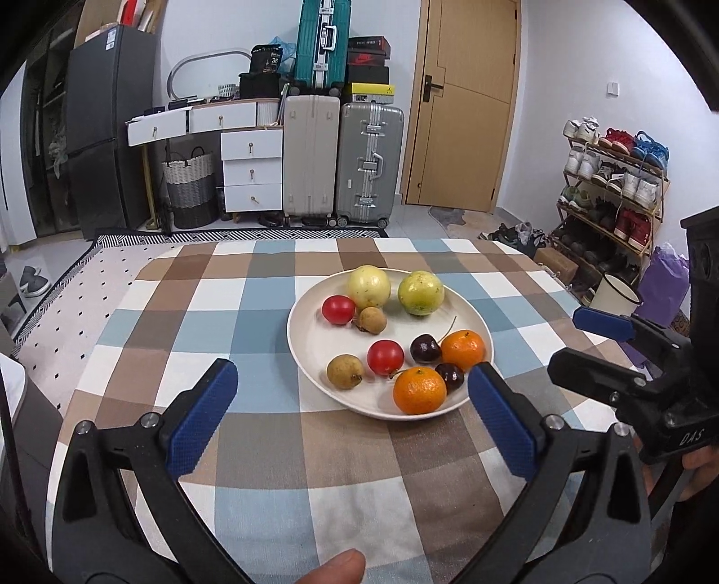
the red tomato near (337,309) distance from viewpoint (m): 0.31
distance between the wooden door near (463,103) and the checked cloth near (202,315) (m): 2.74
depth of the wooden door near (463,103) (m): 2.06
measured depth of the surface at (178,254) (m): 0.43
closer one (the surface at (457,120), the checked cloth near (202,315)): checked cloth near (202,315)
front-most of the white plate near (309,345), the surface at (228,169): white plate near (309,345)
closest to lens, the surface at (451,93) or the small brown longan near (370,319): small brown longan near (370,319)
